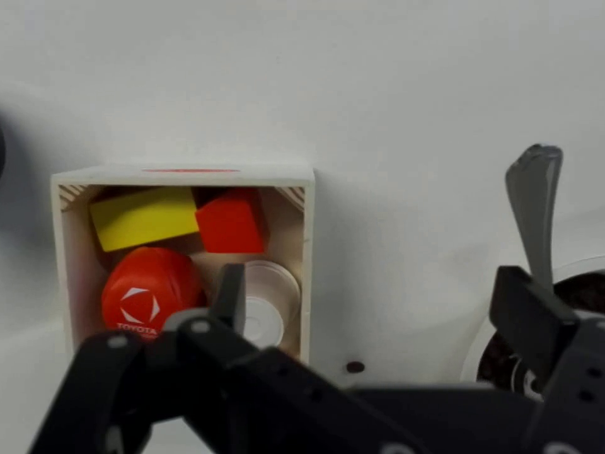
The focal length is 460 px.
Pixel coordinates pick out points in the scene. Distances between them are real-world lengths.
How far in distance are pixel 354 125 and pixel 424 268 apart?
0.100m

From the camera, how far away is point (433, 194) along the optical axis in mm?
286

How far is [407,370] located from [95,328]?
0.200m

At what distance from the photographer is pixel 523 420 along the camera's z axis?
8.8cm

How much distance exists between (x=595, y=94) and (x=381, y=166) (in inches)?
4.94

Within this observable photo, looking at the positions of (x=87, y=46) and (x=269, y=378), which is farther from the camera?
(x=87, y=46)

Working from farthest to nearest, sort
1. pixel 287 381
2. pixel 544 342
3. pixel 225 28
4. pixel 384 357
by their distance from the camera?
pixel 384 357
pixel 225 28
pixel 544 342
pixel 287 381

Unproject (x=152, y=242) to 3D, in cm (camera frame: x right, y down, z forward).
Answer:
(-9.5, 1.0, 28.8)

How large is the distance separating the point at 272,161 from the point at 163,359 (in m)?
0.188

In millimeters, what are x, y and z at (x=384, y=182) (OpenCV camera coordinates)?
(50, -27, 284)

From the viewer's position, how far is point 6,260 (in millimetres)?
297

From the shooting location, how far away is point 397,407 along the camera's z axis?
9.1 centimetres

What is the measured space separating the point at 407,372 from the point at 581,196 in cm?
15.4

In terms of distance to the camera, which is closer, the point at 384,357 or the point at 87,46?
the point at 87,46

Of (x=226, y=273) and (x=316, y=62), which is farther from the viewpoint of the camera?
(x=316, y=62)

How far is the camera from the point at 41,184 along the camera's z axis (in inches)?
11.22

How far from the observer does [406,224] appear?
290 mm

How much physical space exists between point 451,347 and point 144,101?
249mm

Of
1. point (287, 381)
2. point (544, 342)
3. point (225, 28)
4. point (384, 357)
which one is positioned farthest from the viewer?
point (384, 357)

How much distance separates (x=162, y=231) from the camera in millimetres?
260

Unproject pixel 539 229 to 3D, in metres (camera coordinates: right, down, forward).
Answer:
(0.106, 0.001, 0.214)

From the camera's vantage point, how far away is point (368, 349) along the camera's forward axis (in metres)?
0.310

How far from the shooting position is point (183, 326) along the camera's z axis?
114 millimetres
